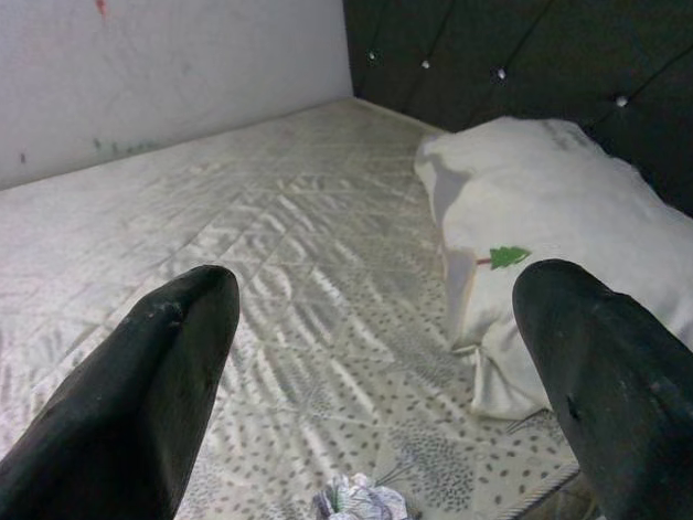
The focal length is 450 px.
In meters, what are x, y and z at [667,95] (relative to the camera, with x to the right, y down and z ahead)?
(0.522, -0.268, 0.720)

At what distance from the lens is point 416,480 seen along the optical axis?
0.446 m

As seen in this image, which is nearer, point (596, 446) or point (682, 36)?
point (596, 446)

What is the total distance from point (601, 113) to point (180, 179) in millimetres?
948

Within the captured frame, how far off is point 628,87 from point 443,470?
71.9 cm

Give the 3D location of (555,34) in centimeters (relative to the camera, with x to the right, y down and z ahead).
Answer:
(39.8, -42.9, 84.4)

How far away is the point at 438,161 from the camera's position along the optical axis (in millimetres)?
789

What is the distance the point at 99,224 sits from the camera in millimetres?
979

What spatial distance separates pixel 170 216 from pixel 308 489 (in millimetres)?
705

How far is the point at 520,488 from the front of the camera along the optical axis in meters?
0.428

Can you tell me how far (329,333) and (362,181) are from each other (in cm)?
47.9

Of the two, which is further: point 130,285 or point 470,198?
point 130,285

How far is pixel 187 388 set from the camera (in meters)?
0.074

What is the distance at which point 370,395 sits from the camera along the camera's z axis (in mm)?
536

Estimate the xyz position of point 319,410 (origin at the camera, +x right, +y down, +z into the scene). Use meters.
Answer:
(-0.032, 0.177, 0.526)

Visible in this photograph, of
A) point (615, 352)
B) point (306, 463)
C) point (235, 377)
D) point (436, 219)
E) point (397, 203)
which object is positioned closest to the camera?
point (615, 352)

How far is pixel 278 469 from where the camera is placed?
47.1 cm

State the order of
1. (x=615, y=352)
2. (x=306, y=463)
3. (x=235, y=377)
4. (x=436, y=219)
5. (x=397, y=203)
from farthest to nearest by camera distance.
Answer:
1. (x=397, y=203)
2. (x=436, y=219)
3. (x=235, y=377)
4. (x=306, y=463)
5. (x=615, y=352)

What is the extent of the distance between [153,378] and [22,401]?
0.682m

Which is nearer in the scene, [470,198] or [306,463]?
[306,463]

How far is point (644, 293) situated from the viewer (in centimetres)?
45.3

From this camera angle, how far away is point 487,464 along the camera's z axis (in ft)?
1.482

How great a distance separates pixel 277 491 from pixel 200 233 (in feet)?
1.898
